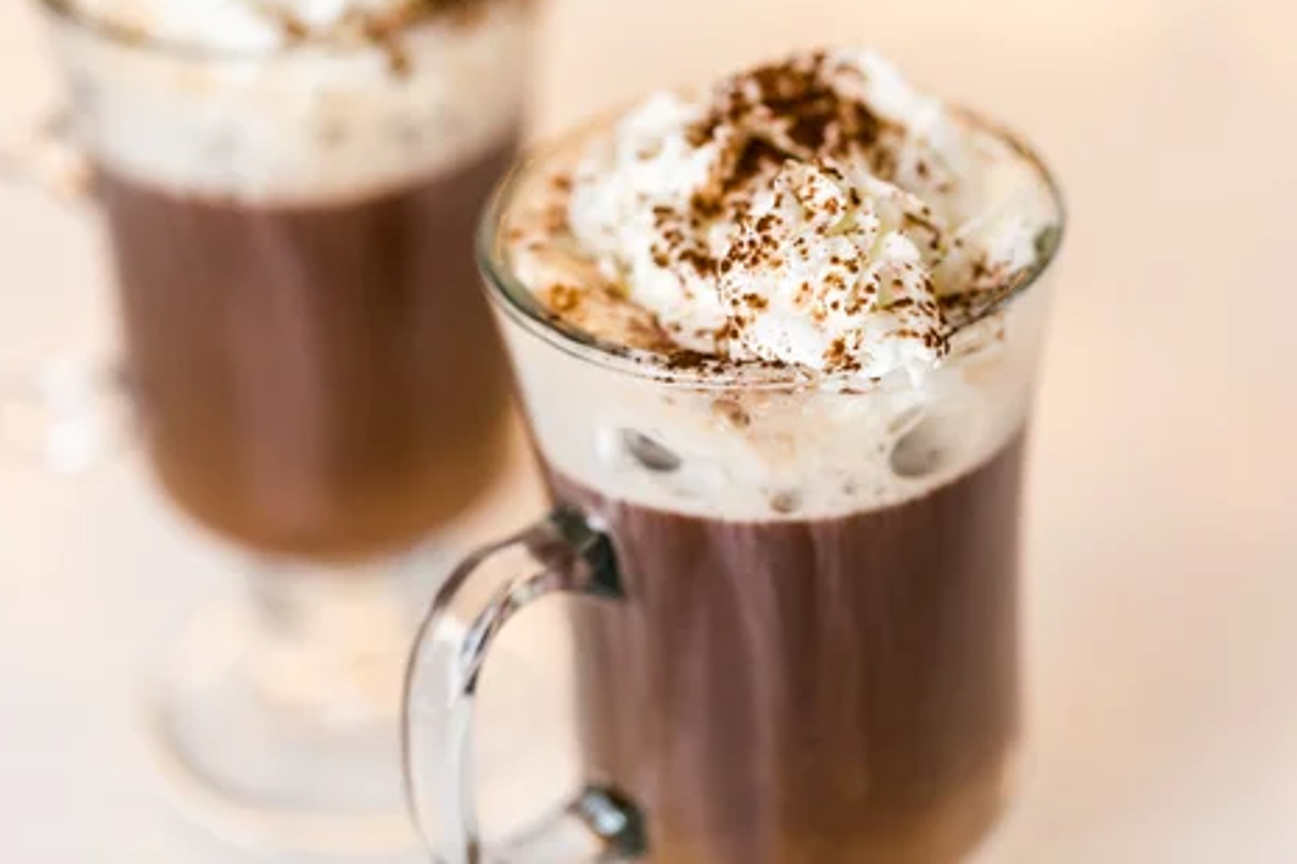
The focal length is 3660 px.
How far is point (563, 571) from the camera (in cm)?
45.6
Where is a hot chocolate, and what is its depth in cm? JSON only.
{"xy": [306, 155], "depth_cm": 53.2}
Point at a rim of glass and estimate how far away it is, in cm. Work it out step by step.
Location: (655, 364)
Endpoints: (487, 286), (1058, 253)
Size in the image = √((1058 - 487)² + (286 - 253)²) = 572 px
Physical size ≈ 7.0 cm
Depth = focal length × physical size / size in the image = 3660 × 7.0 / 572 = 44.8 cm
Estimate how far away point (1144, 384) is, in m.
0.61
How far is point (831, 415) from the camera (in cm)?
43.4
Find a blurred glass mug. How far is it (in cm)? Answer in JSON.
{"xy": [275, 364], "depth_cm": 55.1}
